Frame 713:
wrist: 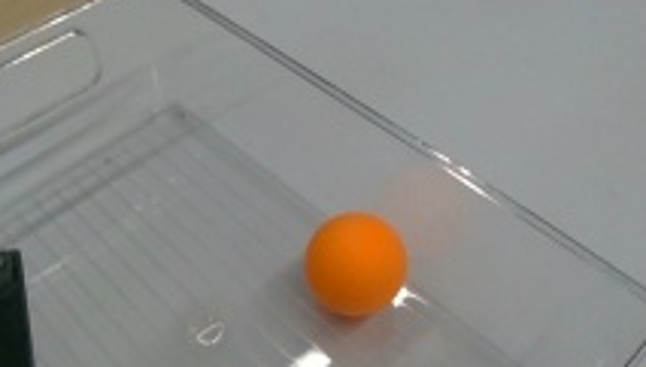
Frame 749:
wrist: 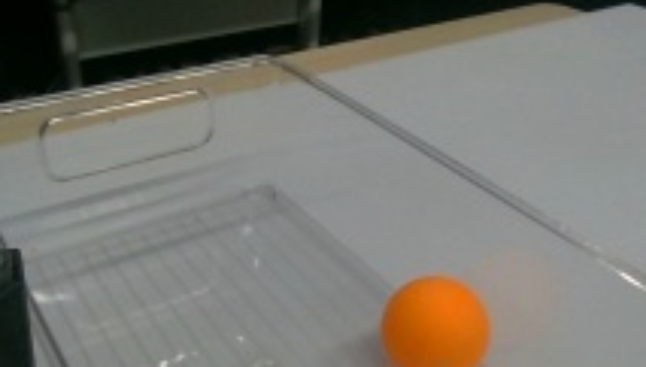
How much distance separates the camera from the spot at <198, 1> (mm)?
1945 millimeters

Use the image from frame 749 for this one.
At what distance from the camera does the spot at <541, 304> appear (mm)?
309 millimeters

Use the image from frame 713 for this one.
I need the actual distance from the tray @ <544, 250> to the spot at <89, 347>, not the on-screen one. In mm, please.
202 millimeters

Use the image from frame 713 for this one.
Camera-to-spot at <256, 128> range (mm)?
355 millimeters

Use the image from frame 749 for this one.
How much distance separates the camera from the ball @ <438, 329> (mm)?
235 millimeters

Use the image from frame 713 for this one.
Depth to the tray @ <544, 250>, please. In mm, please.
297 millimeters

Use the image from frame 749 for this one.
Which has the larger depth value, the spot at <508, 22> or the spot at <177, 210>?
The spot at <508, 22>

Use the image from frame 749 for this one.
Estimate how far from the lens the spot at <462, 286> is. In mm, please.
246 millimeters

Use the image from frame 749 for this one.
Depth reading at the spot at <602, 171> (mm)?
425 millimeters

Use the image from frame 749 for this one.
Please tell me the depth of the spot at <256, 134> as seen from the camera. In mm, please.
442 millimeters

